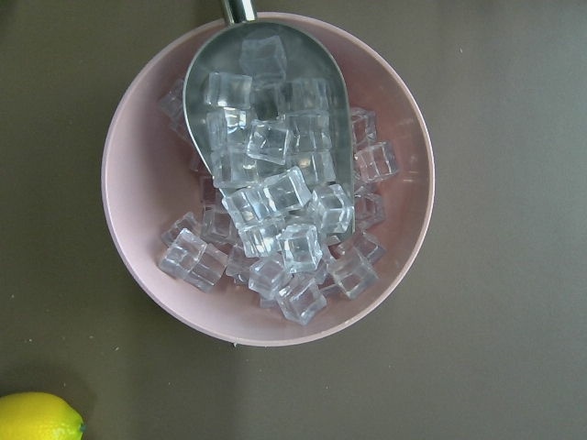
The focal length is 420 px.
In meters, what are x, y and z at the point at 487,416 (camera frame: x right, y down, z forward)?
(0.161, 0.166, 0.353)

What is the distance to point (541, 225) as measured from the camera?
34.9cm

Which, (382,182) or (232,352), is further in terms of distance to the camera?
(232,352)

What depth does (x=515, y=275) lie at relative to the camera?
0.350 metres

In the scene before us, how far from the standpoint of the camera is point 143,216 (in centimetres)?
28.4

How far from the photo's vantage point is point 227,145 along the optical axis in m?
0.262

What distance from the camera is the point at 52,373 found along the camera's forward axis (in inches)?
13.97

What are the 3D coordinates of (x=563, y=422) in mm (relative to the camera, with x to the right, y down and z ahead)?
(225, 171, 353)

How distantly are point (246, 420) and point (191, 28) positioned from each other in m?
0.328

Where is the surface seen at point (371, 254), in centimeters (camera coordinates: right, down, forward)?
(5.1, 2.4, 28.3)

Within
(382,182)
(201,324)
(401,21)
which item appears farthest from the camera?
(401,21)

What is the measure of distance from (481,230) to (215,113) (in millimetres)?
233

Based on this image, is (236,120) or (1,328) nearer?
(236,120)

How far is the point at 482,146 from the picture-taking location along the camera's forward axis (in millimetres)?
348

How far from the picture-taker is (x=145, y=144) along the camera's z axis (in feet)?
0.927

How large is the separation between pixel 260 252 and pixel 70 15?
26.3 cm

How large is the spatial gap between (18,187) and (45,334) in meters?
0.125

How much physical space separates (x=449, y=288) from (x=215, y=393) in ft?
0.703

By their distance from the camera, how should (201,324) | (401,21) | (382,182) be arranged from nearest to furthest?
1. (201,324)
2. (382,182)
3. (401,21)

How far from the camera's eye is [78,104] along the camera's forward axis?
350 mm

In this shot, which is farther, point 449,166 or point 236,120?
point 449,166

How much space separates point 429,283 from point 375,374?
0.088 metres

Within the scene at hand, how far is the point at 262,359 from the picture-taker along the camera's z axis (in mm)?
354
